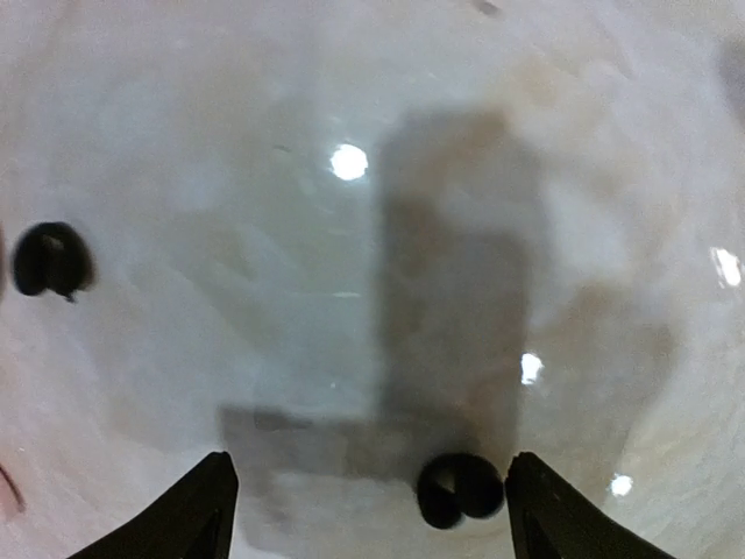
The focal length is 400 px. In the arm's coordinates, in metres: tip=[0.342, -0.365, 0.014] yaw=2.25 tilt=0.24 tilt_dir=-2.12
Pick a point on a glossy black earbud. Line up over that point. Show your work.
Glossy black earbud: pixel (460, 489)
Going straight down, the gripper lands at: (374, 451)
Error right in the picture ≈ 0.026 m
Error up in the picture ≈ -0.008 m
Picture right, in the arm's axes = (cos(yaw), sin(yaw)) = (cos(2.25), sin(2.25)) = (-0.628, 0.778)
Picture up, in the arm's axes = (-sin(yaw), cos(yaw)) = (-0.778, -0.628)
Move = error right × picture right + error up × picture up = 0.026 × (-0.628, 0.778) + (-0.008) × (-0.778, -0.628) = (-0.010, 0.025) m
Goal = tip + move = (0.342, -0.365) + (-0.010, 0.025) = (0.332, -0.340) m
Distance to move = √((-0.010)² + 0.025²) = 0.027 m
Lined up before the move (within 0.02 m)? 0.027 ≥ 0.02, so no
